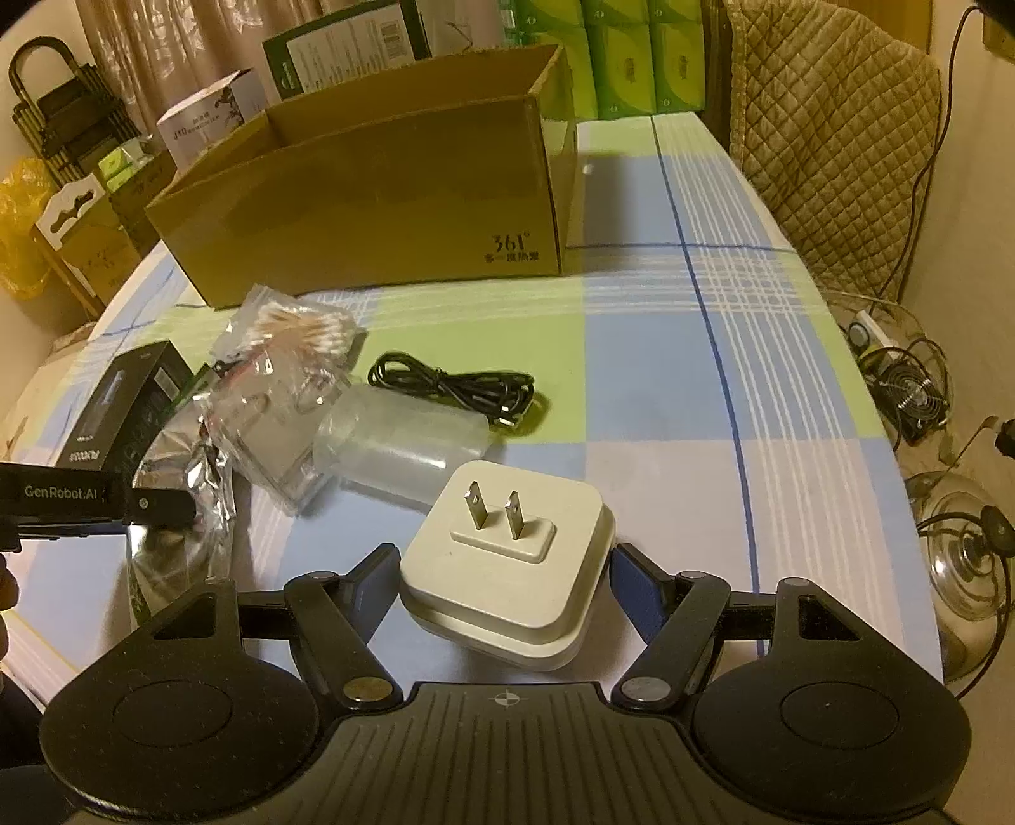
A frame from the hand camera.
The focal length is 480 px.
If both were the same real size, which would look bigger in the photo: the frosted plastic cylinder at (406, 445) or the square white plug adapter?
The square white plug adapter.
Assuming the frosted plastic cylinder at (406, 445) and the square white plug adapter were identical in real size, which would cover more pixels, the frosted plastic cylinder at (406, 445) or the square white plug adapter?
The square white plug adapter.
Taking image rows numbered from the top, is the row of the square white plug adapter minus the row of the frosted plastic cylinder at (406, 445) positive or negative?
Positive.
